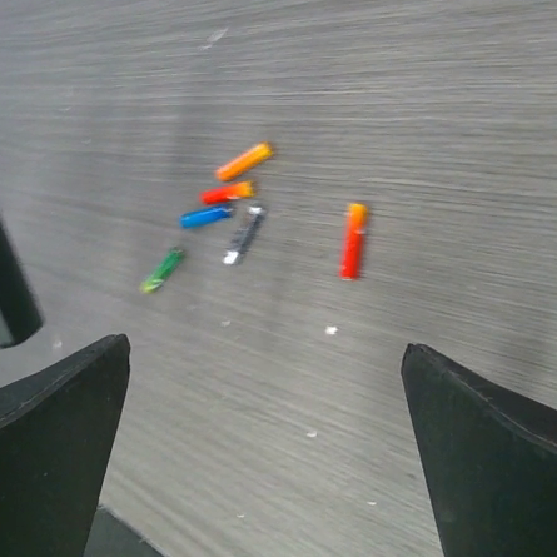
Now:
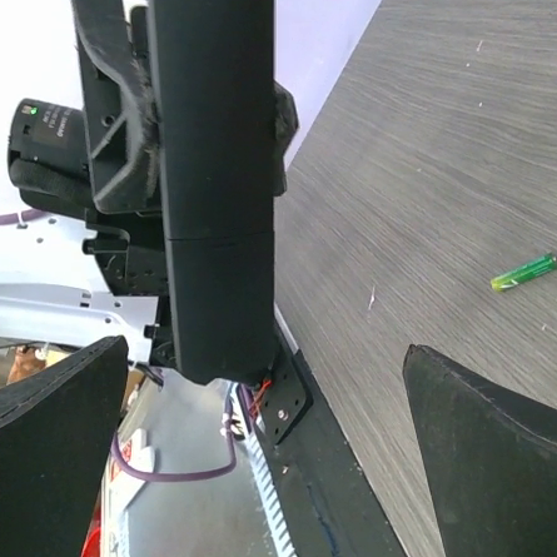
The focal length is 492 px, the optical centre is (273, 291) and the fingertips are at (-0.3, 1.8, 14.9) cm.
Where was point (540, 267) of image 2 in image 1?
[172, 261]
